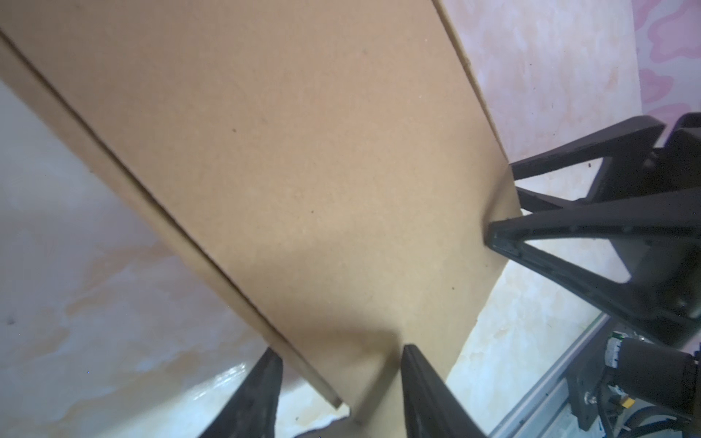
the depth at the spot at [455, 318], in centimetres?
The spot at [455, 318] sits about 12 centimetres away.
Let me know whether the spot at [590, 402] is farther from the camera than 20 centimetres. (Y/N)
Y
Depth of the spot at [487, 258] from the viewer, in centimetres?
About 13 centimetres.
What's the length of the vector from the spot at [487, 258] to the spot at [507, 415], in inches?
8 inches or so.
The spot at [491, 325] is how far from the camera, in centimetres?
Somewhere near 22 centimetres.
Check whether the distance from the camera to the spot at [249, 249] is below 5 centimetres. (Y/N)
N
